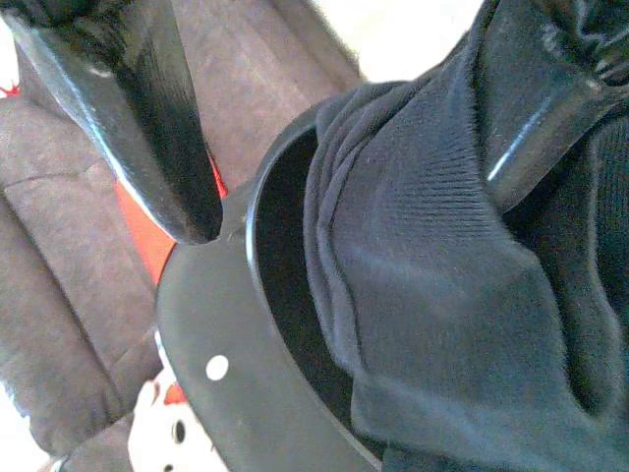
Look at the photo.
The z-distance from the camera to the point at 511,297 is 3.4 in.
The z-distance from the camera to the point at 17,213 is 34.3 in.
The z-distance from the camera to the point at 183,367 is 15.2 in.
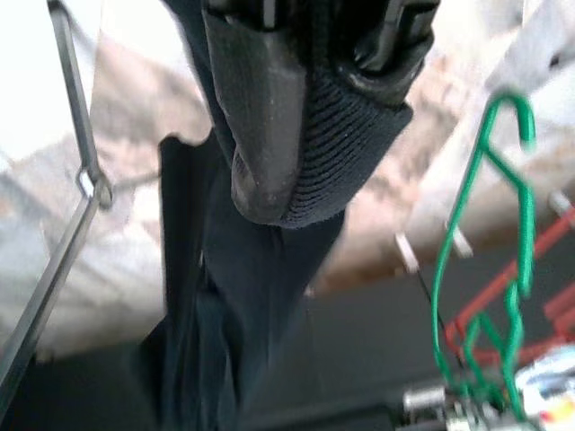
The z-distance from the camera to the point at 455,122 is 37.2 in.
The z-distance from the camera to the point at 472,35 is 31.0 in.
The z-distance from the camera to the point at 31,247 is 42.2 in.
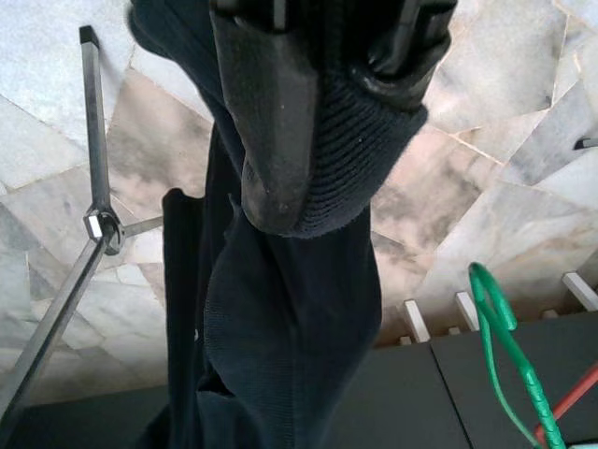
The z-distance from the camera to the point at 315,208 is 2.9 in.
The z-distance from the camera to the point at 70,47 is 26.6 in.
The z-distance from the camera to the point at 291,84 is 2.8 in.
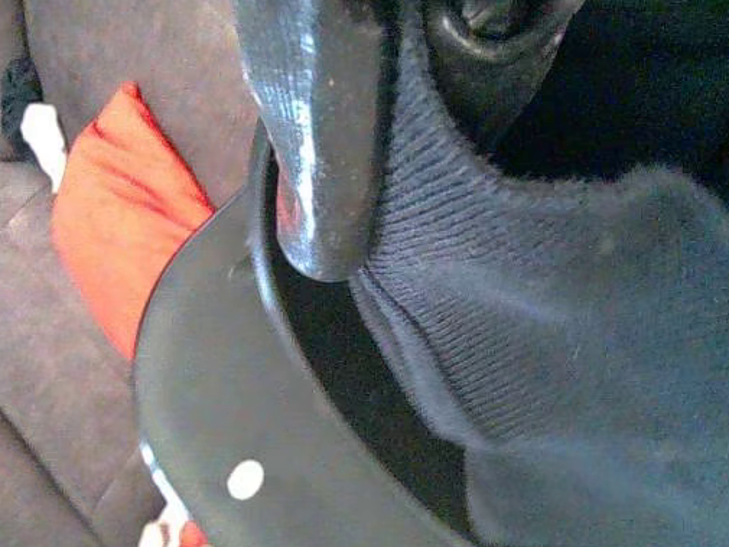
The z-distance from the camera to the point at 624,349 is 3.2 in.
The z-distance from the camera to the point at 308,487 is 12.8 in.
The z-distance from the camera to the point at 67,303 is 34.1 in.
